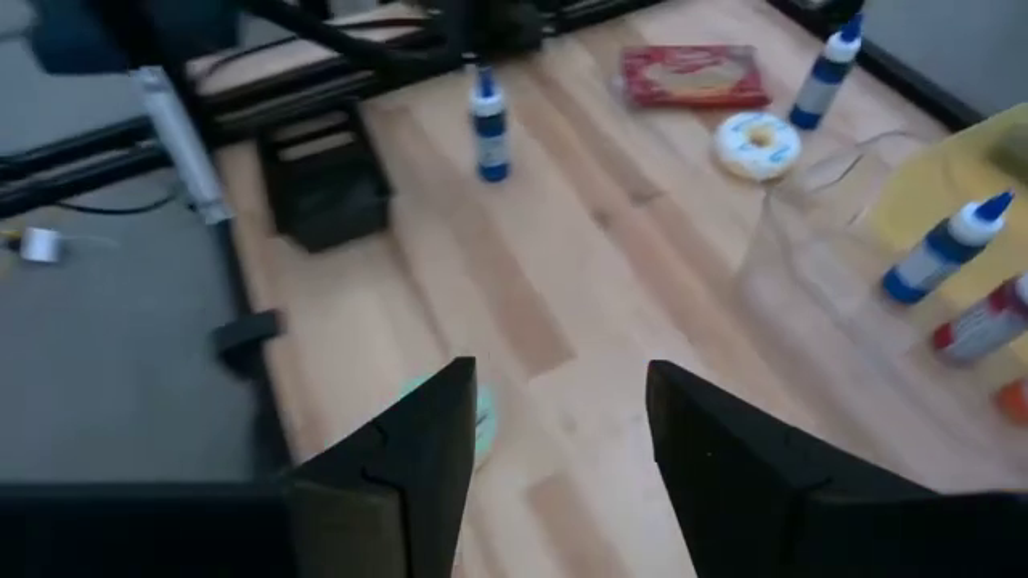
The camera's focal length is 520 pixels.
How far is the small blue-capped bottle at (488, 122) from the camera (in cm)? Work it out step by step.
Real size ≈ 10.9 cm
Opposite edges: (485, 66), (493, 180)
Size in pixels = √((493 - 485)² + (180 - 66)²) = 114 px
Distance from the camera = focal length · real size / size in pixels = 520 · 10.9 / 114 = 49.7 cm
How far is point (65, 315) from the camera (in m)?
1.306
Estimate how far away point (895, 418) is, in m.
0.398
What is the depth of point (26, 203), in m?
0.550
